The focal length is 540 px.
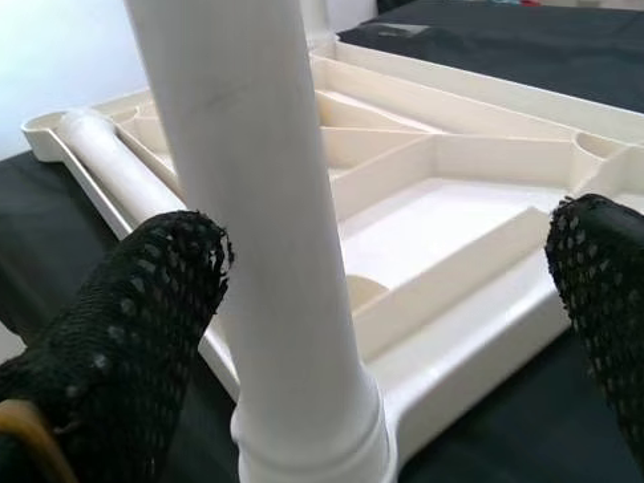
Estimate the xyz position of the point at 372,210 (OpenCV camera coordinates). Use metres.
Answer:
(0.030, -0.019, 0.321)

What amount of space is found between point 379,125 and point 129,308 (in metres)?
0.358

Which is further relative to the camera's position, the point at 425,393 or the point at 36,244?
the point at 36,244

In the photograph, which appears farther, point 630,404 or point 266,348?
point 266,348

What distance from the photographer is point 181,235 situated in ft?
0.288

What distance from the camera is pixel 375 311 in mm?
218

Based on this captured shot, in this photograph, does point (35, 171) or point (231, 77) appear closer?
point (231, 77)

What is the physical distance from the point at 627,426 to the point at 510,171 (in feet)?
0.872

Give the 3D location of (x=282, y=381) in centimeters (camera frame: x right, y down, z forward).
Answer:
(-1.0, 3.6, 14.2)

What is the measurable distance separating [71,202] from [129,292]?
417 mm

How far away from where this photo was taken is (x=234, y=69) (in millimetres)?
106

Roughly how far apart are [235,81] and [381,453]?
11.9 cm

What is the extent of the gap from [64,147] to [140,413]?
458mm

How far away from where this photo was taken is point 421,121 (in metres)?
0.409

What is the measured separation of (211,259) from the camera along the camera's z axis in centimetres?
9.7

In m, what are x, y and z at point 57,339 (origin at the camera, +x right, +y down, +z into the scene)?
(-0.030, 0.011, 0.062)

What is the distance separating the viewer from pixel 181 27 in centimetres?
10.2

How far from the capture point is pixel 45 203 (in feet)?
1.480

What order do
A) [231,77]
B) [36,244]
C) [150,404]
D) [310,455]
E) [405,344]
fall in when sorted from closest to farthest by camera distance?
[150,404]
[231,77]
[310,455]
[405,344]
[36,244]

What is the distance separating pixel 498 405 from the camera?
20.3 centimetres

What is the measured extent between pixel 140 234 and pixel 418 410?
0.136 metres

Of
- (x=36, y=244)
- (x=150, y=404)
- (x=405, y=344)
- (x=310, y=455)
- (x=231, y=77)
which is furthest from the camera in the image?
(x=36, y=244)

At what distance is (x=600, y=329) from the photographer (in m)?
0.080
